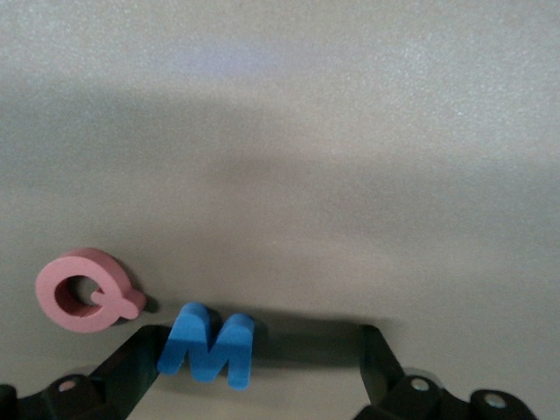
What depth would a depth sensor at the camera report for the spot at pixel (272, 45)?
11.0 cm
In this picture, how far from the camera is the spot at pixel (67, 311)?
12.9 cm
If you measured straight from the spot at pixel (159, 142) to the spot at pixel (488, 136) with a ruler, what would you get?
11.6 cm
In three-dimensional space, how far apart are the spot at pixel (73, 13) and the spot at pixel (272, 45)?
6.4 cm
I want to know how far the spot at pixel (488, 136) is from the camera.
11.9 cm
